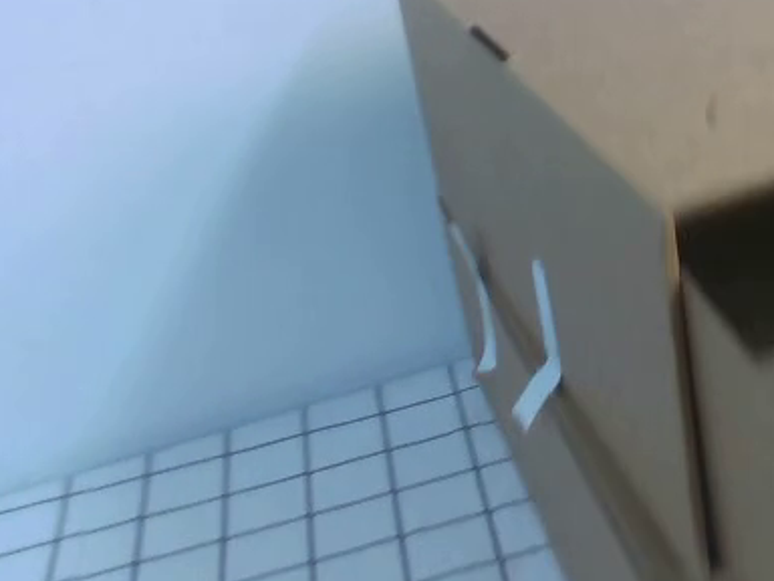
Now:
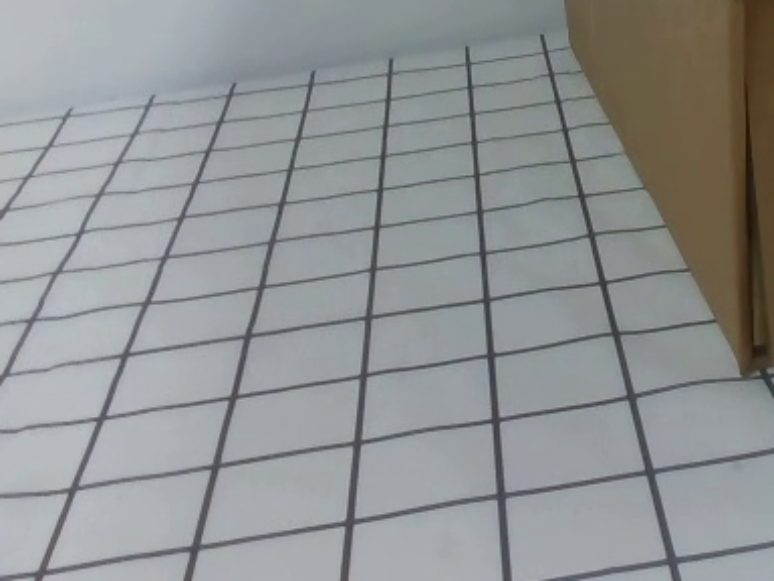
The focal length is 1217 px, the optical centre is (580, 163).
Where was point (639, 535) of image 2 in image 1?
out of view
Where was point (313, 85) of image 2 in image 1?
[229, 455]
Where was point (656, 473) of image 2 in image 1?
out of view
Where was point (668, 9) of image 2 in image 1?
[588, 514]
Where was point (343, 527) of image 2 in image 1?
out of view
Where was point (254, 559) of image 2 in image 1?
out of view
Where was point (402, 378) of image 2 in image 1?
out of view
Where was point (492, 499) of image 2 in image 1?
out of view
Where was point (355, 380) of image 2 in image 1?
out of view
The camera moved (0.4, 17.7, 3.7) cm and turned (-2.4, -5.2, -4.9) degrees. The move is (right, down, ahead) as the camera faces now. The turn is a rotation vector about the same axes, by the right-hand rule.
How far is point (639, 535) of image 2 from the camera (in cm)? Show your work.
In image 1: out of view, so can't triangulate
Depth: about 36.5 cm
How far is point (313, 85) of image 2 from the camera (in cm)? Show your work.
In image 1: (229, 455)
Lens distortion: small
Corrected for the turn = (229, 455) rotated by (2.4, 5.2, 4.9) degrees = (328, 370)
Shift in y = 370 - 85 = 285 px
Pixels from centre = 370 - 163 = 207 px
Depth = (focal length * move down - pixels from centre * move ahead) / shift = (1217 * 17.7 - 207 * 3.7) / 285 = (21540.9 - 765.9) / 285 = 20775 / 285 = 72.9 cm
